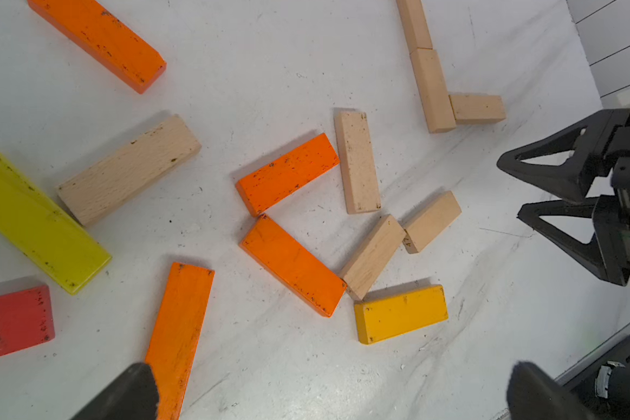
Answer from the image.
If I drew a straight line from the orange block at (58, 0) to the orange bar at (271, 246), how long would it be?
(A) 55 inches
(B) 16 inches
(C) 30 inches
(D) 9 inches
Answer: (D) 9 inches
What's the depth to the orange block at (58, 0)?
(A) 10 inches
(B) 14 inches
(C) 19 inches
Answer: (A) 10 inches
